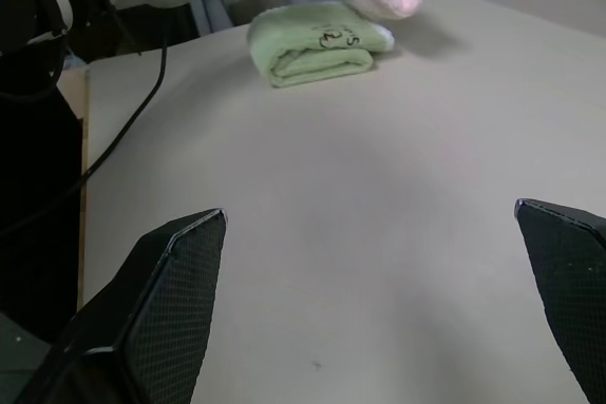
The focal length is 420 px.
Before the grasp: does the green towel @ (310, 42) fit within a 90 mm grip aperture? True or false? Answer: false
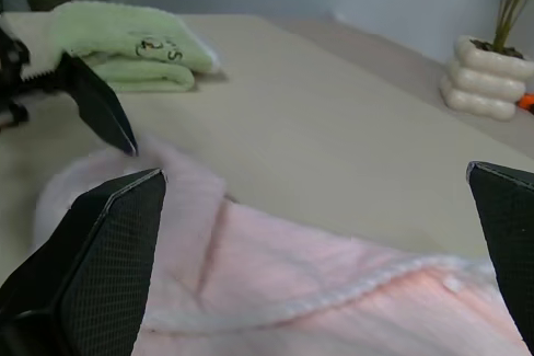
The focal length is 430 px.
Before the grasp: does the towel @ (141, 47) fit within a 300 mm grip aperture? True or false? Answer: true
